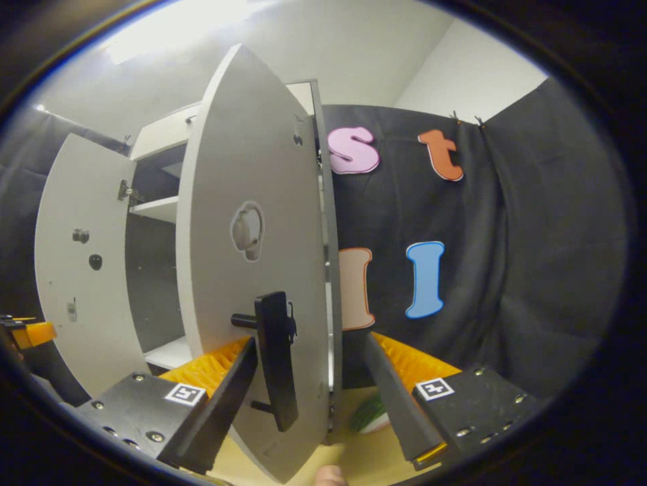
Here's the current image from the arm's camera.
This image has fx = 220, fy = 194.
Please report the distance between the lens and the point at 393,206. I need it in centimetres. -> 72 centimetres
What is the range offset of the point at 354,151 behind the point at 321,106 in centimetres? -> 34 centimetres
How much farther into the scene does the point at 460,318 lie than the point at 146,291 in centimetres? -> 28 centimetres
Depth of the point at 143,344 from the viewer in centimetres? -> 36 centimetres
